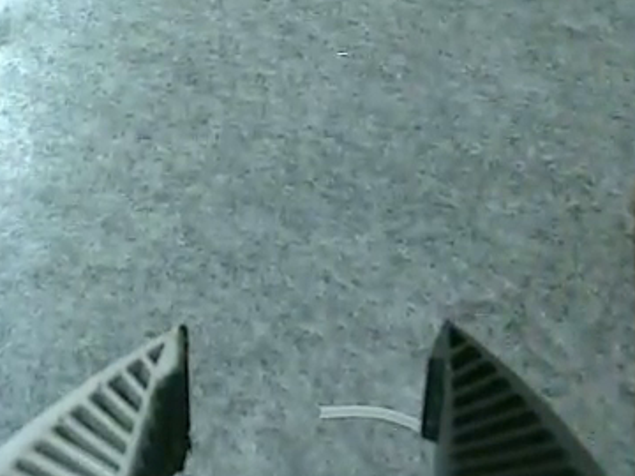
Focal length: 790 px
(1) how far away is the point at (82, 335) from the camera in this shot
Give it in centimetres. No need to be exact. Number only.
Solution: 29
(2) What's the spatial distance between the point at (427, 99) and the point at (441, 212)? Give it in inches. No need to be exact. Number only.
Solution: 3
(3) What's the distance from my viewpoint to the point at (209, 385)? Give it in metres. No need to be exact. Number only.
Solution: 0.29
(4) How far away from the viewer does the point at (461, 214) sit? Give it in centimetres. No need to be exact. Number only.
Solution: 36
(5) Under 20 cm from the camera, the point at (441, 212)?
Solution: No
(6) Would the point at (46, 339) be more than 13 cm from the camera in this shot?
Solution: Yes
